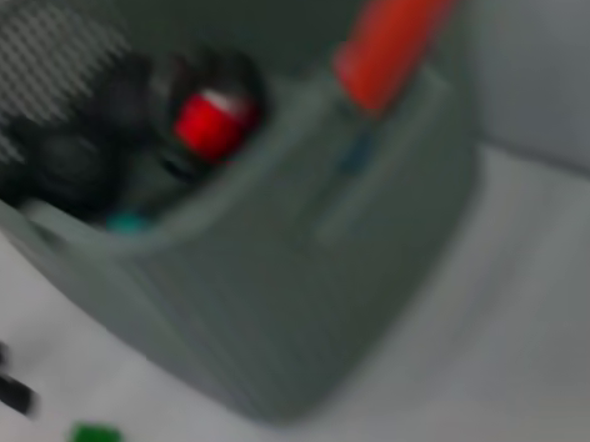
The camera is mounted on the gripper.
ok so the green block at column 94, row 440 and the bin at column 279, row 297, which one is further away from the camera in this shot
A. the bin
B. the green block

B.

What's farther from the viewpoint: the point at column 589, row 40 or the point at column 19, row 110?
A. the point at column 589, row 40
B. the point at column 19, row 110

B.

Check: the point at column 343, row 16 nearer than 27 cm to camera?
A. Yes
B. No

B.

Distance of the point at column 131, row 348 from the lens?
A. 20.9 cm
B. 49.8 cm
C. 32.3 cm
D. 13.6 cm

B.

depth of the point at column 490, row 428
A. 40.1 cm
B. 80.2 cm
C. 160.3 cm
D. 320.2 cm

A.

